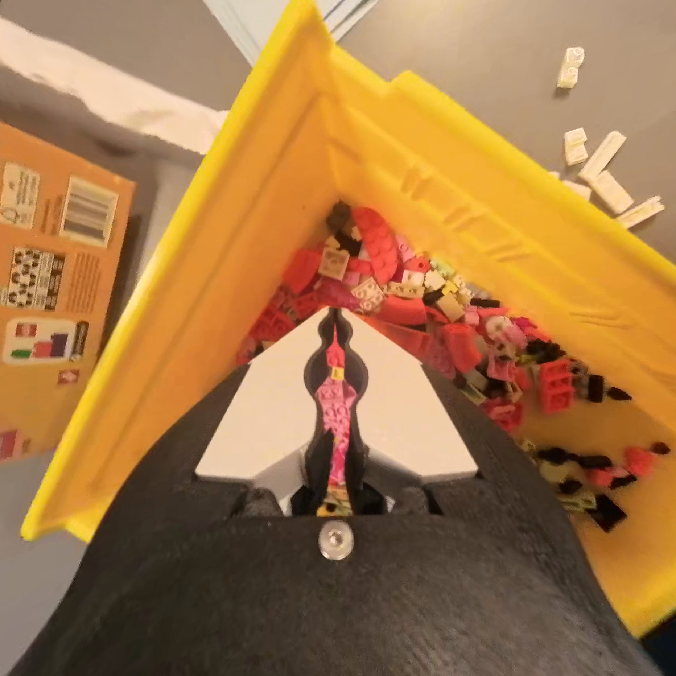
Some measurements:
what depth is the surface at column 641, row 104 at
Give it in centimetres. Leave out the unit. 15.7
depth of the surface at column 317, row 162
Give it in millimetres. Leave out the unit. 136
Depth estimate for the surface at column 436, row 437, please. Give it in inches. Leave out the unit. 2.8
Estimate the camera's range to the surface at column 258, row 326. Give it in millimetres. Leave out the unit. 193
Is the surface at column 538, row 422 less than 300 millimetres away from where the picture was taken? yep
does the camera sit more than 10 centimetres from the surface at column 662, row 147 yep
